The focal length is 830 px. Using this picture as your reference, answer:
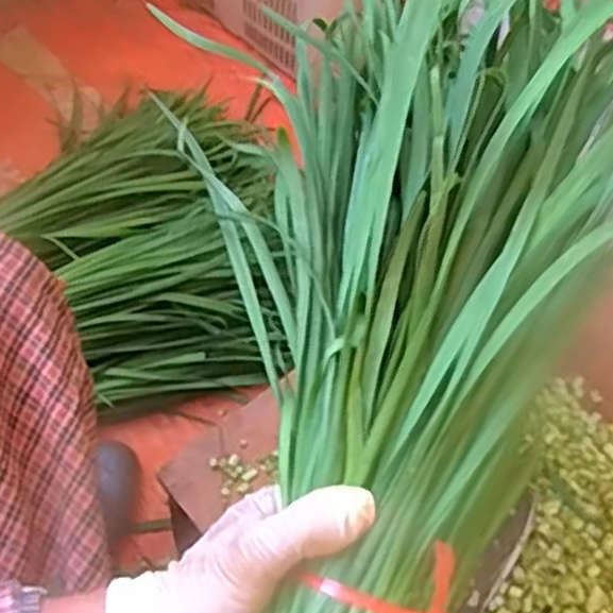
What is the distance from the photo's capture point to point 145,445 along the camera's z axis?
3.055 ft

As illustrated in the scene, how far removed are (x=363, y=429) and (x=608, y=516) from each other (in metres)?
0.350

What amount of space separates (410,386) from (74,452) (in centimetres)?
22.9

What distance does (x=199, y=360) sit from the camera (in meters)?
0.922

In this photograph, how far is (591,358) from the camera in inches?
28.81

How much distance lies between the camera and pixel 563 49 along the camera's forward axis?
392 mm

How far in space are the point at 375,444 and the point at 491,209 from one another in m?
0.122

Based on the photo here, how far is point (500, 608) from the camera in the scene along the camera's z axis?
606mm

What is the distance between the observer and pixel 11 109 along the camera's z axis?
1136 mm

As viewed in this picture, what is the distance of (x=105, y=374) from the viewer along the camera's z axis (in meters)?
0.887

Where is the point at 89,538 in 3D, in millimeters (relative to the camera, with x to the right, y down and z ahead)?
(-133, 141, 499)

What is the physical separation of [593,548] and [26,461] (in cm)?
41.2

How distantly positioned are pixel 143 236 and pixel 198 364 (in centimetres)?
15.8

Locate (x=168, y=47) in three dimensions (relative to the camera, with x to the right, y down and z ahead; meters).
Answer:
(-0.203, -0.377, 1.188)

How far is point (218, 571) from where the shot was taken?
37.0cm

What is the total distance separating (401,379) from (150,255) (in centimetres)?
57.0

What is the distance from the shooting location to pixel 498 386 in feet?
1.241

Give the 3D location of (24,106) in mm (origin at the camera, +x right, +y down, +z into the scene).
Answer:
(-400, -283, 1141)
